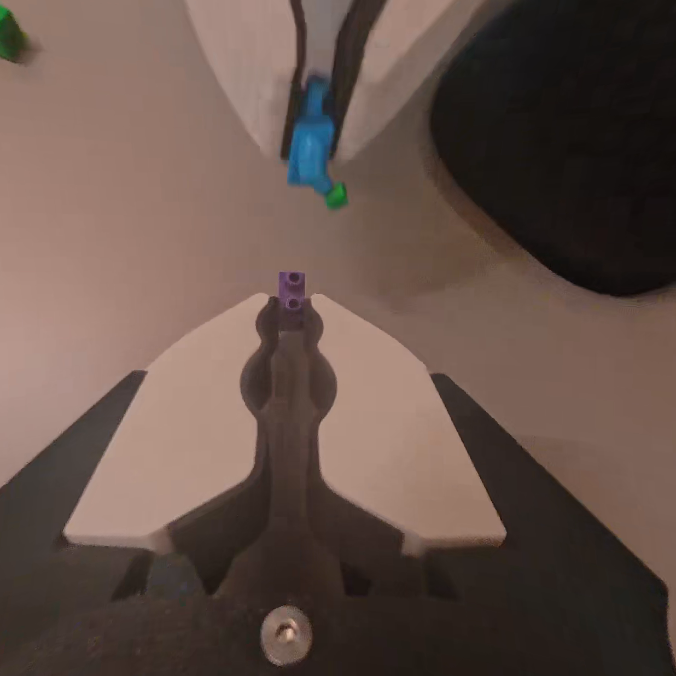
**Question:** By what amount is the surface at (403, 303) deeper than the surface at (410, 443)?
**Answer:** Roughly 8.6 cm.

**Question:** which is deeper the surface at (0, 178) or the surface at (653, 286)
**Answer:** The farther one is the surface at (653, 286).

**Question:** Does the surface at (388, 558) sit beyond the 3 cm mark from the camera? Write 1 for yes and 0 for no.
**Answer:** 1

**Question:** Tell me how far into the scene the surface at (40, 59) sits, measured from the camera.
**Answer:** It's roughly 15.7 cm from the lens.

